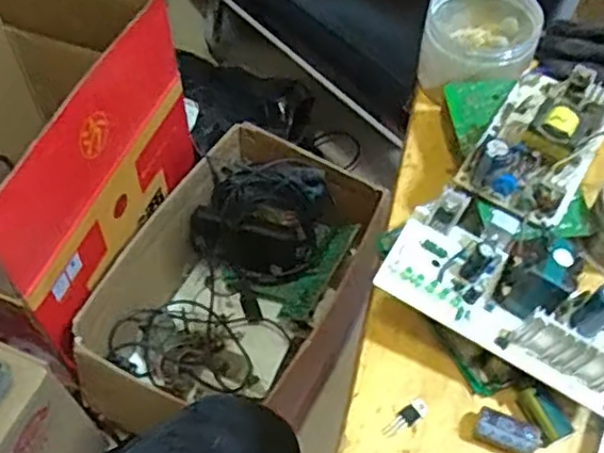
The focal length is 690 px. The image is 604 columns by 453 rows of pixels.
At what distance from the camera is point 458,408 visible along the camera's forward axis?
404 millimetres

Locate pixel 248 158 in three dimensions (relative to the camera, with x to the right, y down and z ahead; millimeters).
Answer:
(-78, -99, 1002)

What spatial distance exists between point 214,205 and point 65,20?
31.7 cm

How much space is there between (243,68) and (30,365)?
28.78 inches

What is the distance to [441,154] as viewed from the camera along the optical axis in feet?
1.668

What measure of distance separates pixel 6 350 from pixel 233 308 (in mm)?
369

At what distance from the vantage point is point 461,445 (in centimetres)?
39.2

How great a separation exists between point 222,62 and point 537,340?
990mm

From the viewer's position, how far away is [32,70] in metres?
0.971

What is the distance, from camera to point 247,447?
51.2cm

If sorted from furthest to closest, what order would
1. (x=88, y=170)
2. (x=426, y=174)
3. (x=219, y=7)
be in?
(x=219, y=7) > (x=88, y=170) > (x=426, y=174)

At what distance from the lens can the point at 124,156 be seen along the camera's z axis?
827mm

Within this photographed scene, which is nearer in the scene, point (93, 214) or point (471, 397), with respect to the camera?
point (471, 397)

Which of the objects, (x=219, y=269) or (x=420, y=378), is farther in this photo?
(x=219, y=269)

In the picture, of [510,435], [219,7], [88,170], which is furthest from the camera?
[219,7]

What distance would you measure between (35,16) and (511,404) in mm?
799

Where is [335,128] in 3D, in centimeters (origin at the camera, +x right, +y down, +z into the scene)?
(5.7, -17.0, 119.4)

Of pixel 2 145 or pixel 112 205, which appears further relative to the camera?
pixel 2 145

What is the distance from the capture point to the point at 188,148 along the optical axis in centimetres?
105.4

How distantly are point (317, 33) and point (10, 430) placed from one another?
75.6 centimetres

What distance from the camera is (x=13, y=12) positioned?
0.915 meters

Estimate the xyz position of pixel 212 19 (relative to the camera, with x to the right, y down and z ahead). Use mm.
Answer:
(-154, -355, 1181)

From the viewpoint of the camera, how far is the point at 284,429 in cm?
52.9
